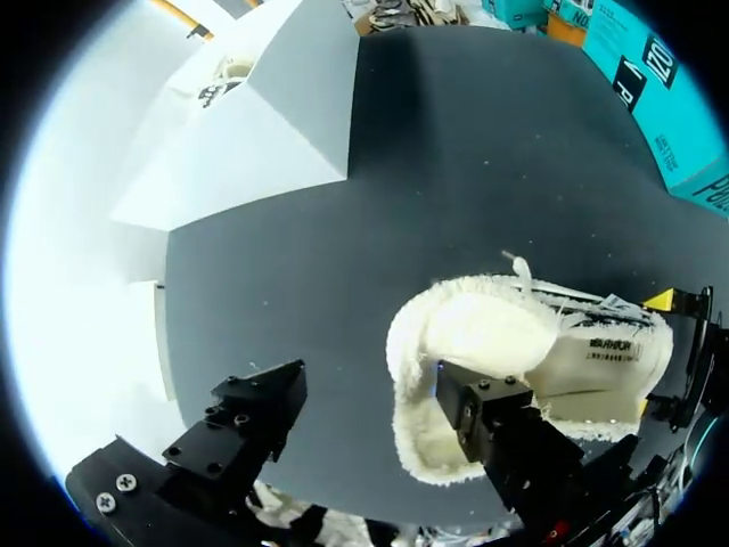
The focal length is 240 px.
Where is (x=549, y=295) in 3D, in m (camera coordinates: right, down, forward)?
(0.144, 0.012, 0.156)

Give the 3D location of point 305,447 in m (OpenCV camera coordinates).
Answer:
(-0.074, 0.186, 0.215)

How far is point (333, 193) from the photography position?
0.219 m

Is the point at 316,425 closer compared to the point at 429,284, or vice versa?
the point at 429,284

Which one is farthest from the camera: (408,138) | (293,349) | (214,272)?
(214,272)

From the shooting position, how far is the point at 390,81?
0.688 feet

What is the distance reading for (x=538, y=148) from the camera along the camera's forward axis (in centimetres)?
16.3

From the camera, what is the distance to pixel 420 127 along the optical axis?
0.649 ft

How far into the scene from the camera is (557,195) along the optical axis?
158 mm

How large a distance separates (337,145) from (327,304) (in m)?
0.145

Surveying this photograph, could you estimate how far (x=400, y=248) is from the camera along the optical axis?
198 millimetres

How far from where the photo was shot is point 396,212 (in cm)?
20.0

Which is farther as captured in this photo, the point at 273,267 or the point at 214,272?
the point at 214,272

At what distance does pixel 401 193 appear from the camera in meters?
0.200

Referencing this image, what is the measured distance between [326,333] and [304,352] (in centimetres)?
3.2

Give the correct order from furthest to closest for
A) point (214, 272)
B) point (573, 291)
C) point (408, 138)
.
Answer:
point (214, 272), point (408, 138), point (573, 291)

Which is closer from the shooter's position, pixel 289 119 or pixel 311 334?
pixel 289 119

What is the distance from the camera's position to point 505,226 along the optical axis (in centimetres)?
17.3

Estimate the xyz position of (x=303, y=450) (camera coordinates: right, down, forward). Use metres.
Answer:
(-0.078, 0.193, 0.216)

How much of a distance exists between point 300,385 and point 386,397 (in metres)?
0.121

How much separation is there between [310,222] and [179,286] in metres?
0.269

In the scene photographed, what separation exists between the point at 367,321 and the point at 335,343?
0.121 feet

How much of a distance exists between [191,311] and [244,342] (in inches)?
5.02
